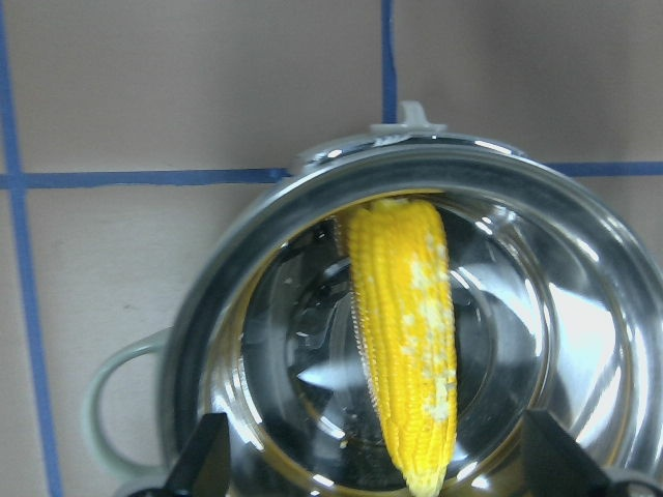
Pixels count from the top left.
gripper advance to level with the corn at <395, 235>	3.8 in
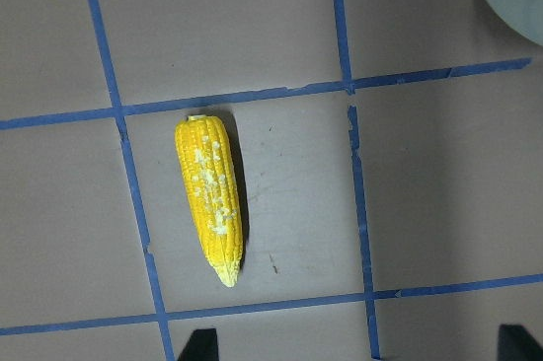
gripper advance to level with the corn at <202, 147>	10.9 in
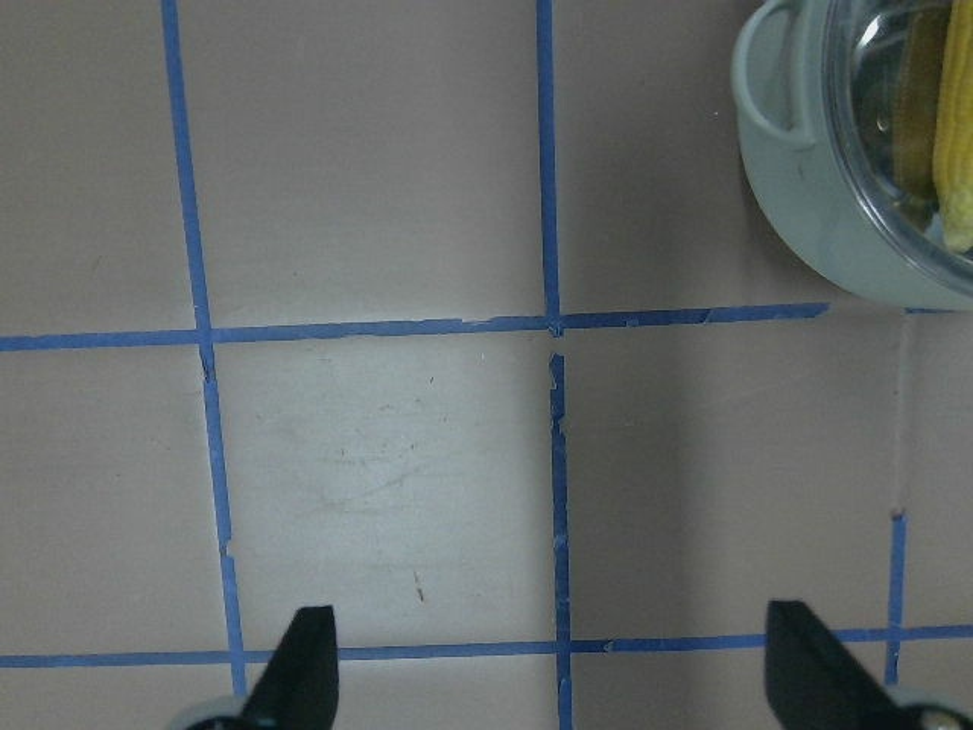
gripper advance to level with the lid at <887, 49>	10.6 in
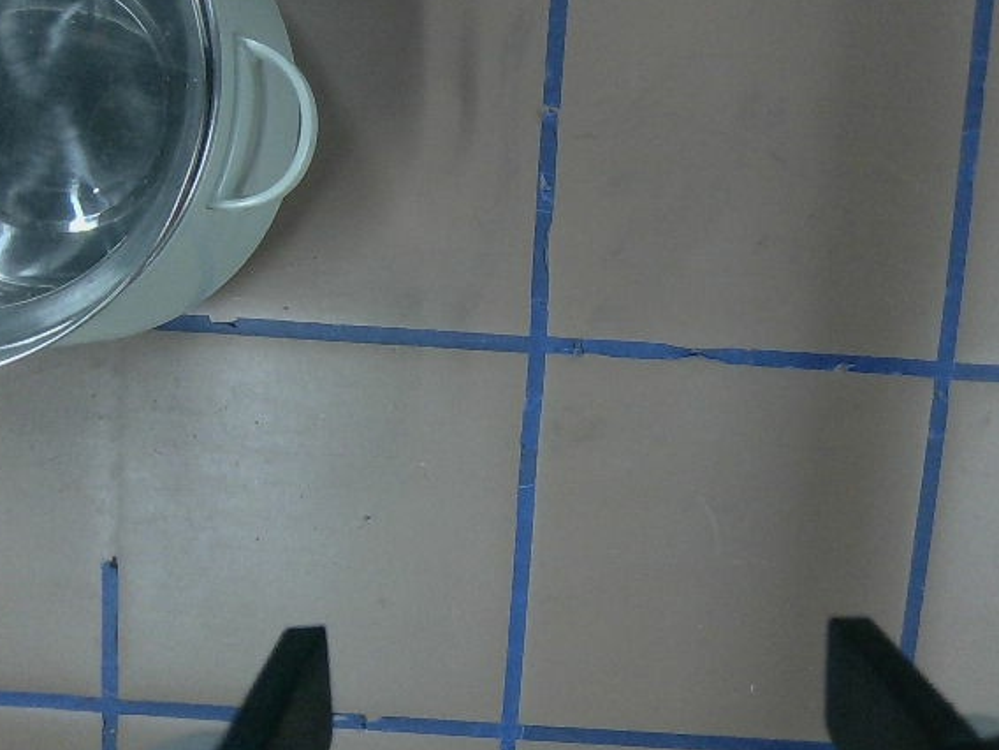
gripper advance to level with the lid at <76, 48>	10.1 in
